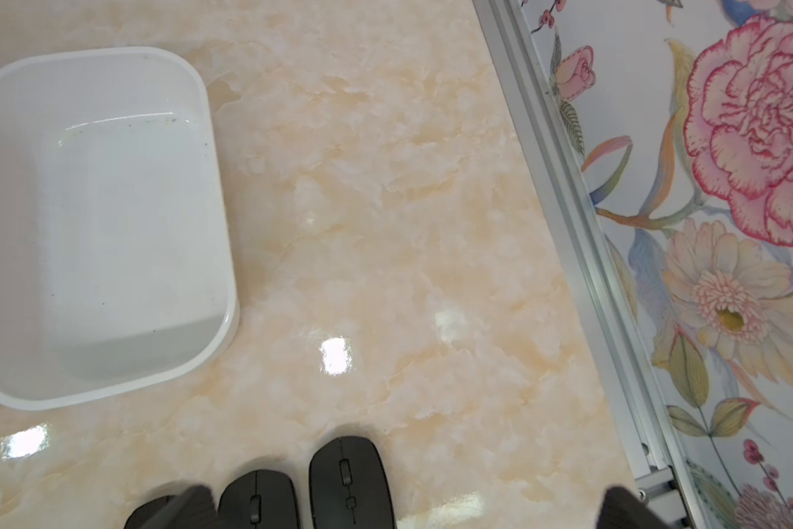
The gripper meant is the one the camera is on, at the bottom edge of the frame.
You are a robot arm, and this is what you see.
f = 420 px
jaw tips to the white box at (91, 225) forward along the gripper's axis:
0.27 m
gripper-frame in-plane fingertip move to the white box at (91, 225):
left: 0.27 m, down: 0.04 m
